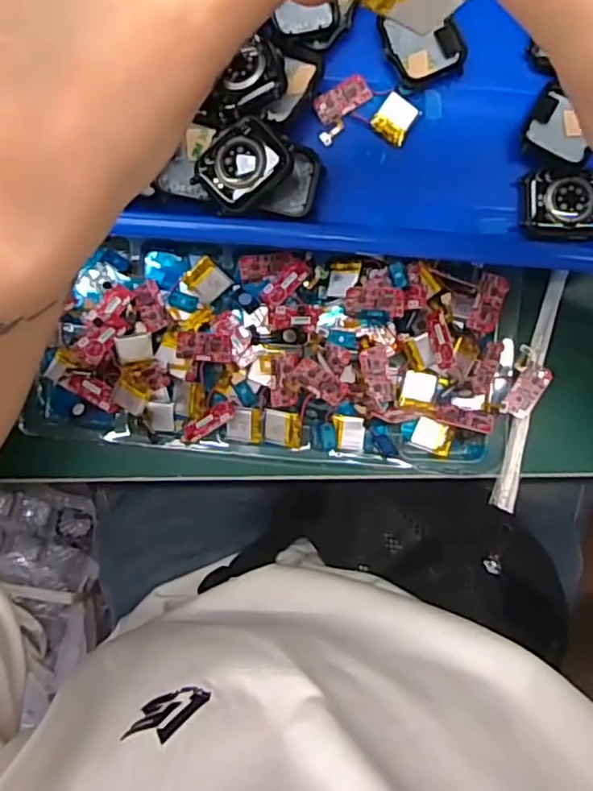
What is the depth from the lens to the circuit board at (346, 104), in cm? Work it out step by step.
Edges: (317, 117), (368, 84)
Real span parallel to the image plane ≈ 3.1 cm
Span in pixels = sqrt((368 - 317)^2 + (117 - 84)^2) = 61 px
Focal length ≈ 630 px
Distance = focal length * real span / span in pixels = 630 * 3.1 / 61 = 32.0 cm
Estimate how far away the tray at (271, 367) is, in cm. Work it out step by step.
Edges: (43, 373), (517, 373)
Real span parallel to the image plane ≈ 24.8 cm
Span in pixels = 517 - 43 = 474 px
Distance = focal length * real span / span in pixels = 630 * 24.8 / 474 = 33.0 cm
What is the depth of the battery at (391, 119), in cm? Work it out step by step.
Edges: (408, 101), (382, 138)
Real span parallel to the image plane ≈ 2.3 cm
Span in pixels = sqrt((408 - 382)^2 + (138 - 101)^2) = 45 px
Distance = focal length * real span / span in pixels = 630 * 2.3 / 45 = 32.2 cm
